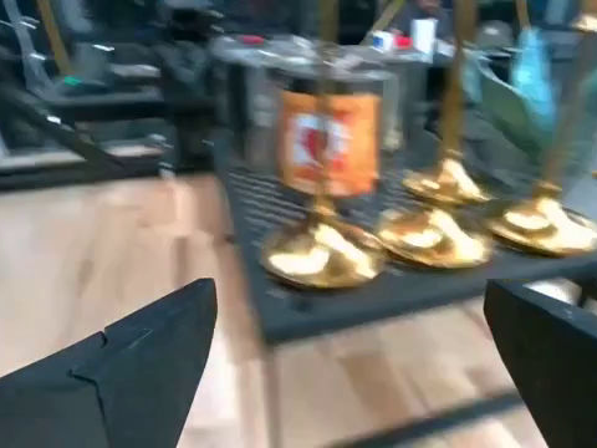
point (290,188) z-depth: 28.9 cm
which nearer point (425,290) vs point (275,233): point (425,290)
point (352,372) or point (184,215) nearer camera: point (352,372)
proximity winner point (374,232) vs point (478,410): point (374,232)
